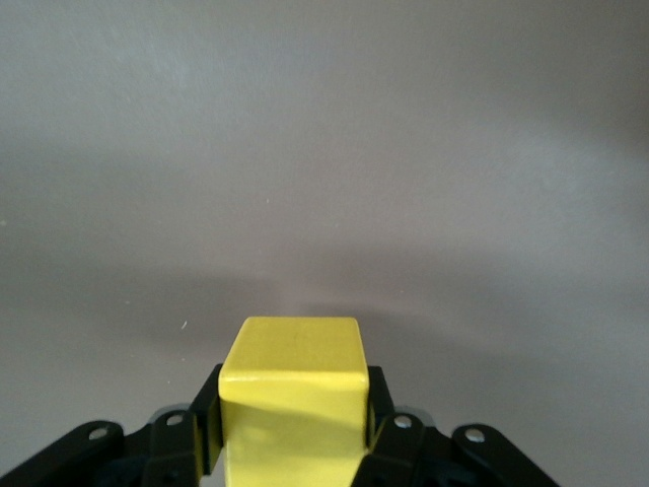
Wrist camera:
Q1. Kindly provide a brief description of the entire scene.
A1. A yellow block with rounded edges is positioned between two black gripper fingers at the bottom of the picture. Behind it is a plain grey surface with soft shadows and a few tiny pale specks. The rest of the view is empty.

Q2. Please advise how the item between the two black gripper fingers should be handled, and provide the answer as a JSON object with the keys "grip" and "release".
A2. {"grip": "Hold it by its opposite sides with even, moderate pressure.", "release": "Lower it until it is supported by a flat surface, then open the fingers slowly."}

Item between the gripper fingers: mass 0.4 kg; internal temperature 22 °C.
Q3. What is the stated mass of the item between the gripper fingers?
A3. 0.4 kg

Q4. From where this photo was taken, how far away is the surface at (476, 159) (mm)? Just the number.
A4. 242

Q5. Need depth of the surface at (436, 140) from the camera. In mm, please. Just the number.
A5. 240

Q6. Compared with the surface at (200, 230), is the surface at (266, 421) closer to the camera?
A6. Yep

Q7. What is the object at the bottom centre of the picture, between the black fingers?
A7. A yellow block with rounded edges

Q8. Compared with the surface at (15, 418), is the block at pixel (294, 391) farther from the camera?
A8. Nope

